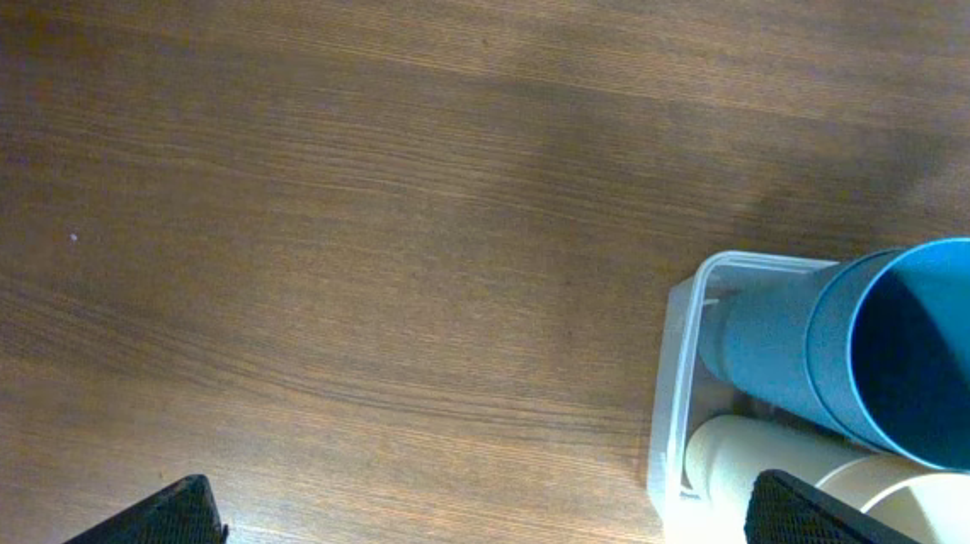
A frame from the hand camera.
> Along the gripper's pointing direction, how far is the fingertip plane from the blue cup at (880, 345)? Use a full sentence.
For the fingertips to be even with the blue cup at (880, 345), the arm must advance 19 cm.
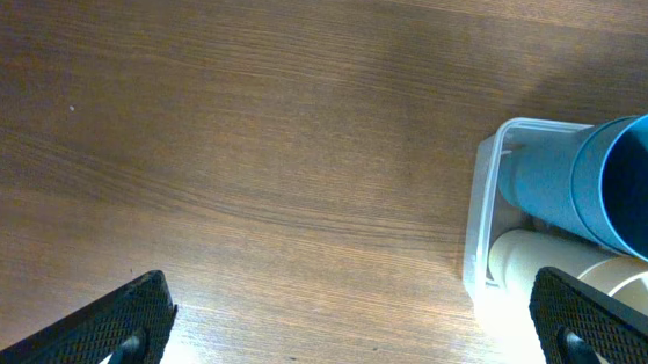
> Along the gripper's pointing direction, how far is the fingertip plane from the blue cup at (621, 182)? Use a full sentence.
For the fingertips to be even with the blue cup at (621, 182), the arm must advance 19 cm.
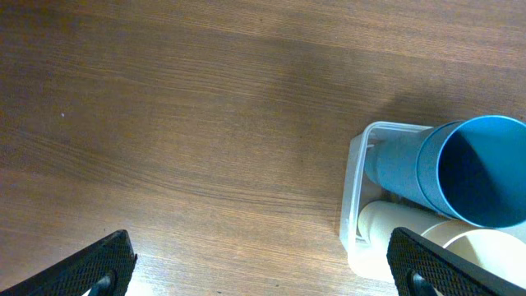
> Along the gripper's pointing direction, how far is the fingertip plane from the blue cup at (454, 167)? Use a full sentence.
For the fingertips to be even with the blue cup at (454, 167), the arm must advance 19 cm.
